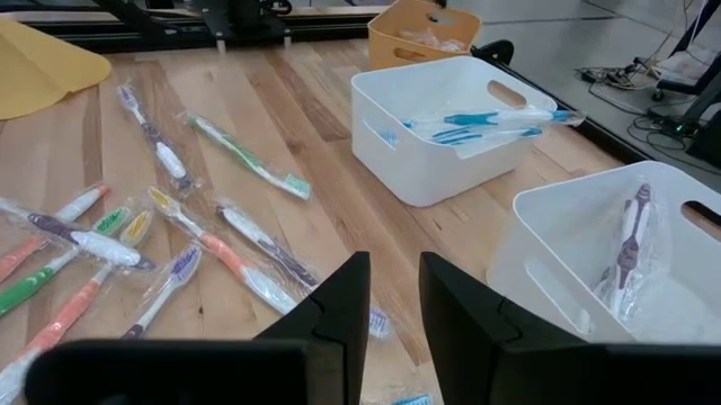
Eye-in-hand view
forward reach from fingertips to the handle near (36, 242) (millimeters): 150
fingertip-to-handle near (36, 242) lateral offset (millimeters): 256 left
